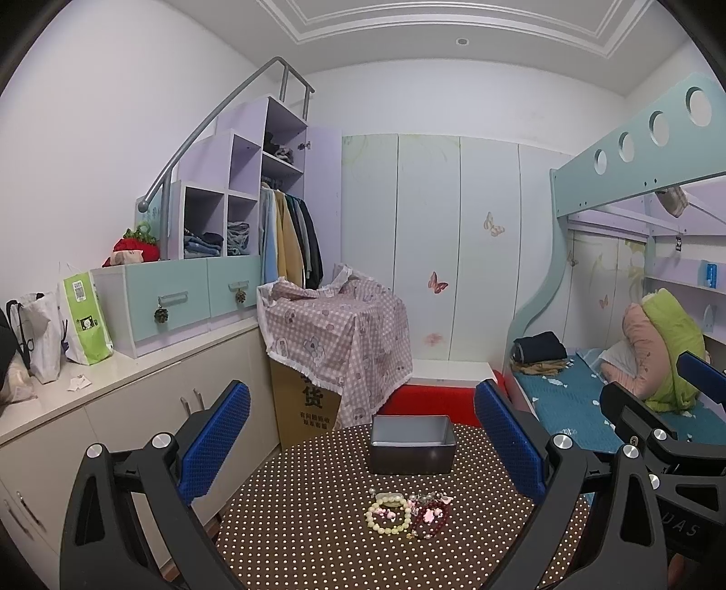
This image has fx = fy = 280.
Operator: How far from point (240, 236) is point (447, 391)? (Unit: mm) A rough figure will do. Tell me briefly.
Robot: Roughly 1352 mm in a straight line.
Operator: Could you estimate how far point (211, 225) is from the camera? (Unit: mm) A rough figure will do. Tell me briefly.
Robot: Looks like 1078 mm.
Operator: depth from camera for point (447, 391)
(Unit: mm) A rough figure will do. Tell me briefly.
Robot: 1449 mm or so.
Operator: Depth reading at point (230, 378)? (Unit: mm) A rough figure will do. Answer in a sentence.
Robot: I'd say 997 mm.
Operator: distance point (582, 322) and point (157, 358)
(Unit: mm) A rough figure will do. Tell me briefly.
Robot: 2273 mm or so.
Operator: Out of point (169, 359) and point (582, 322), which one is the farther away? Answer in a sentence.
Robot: Point (582, 322) lies farther out.
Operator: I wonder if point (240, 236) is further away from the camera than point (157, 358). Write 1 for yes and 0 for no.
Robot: 1
